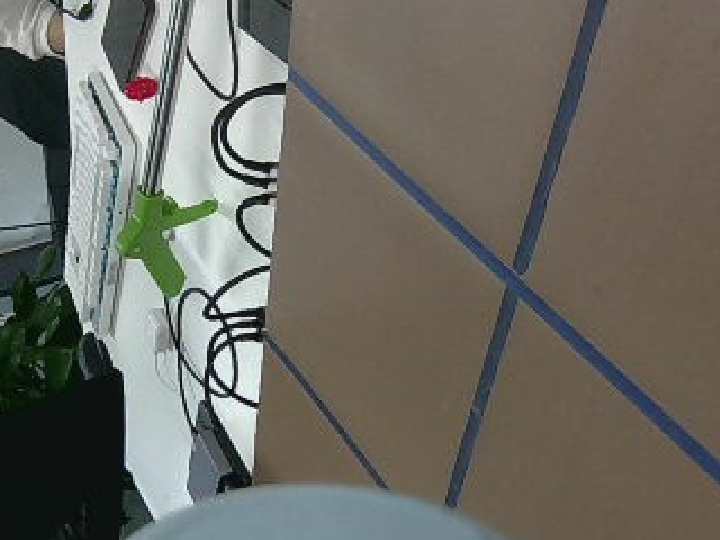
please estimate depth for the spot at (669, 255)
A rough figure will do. The camera is 47 cm from the spot at (669, 255).
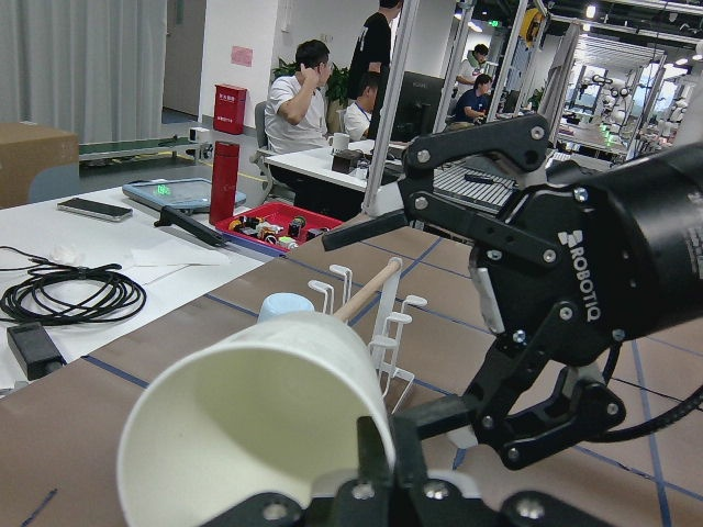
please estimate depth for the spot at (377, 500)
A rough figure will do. The camera is 11 cm from the spot at (377, 500).
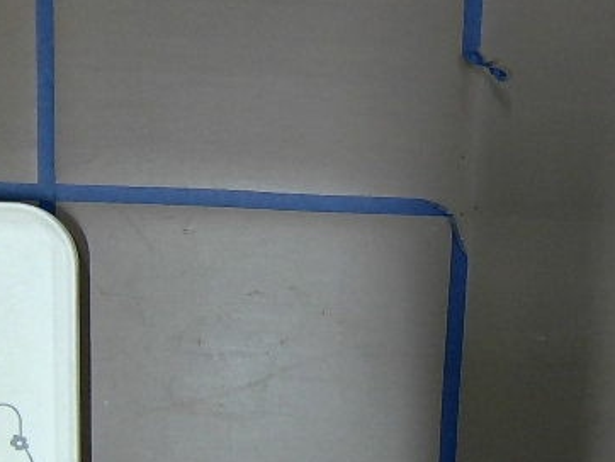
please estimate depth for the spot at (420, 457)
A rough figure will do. The camera is 47 cm from the spot at (420, 457).
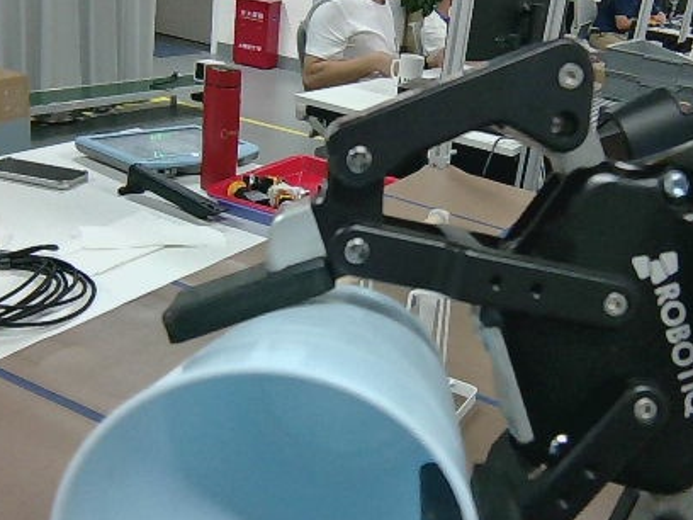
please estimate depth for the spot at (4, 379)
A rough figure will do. The camera is 72 cm from the spot at (4, 379).
